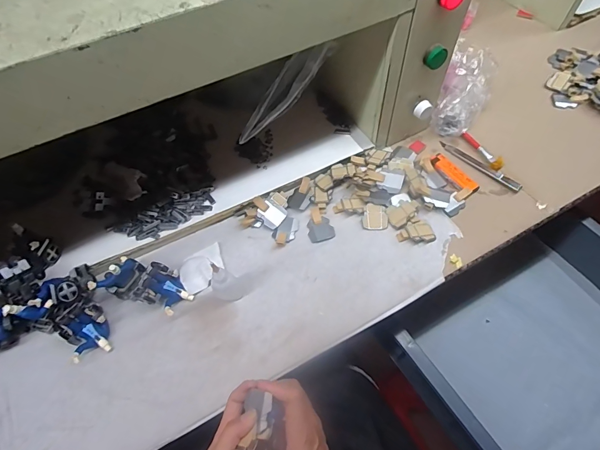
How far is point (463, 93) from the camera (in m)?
0.52
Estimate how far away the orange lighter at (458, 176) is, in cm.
53.0
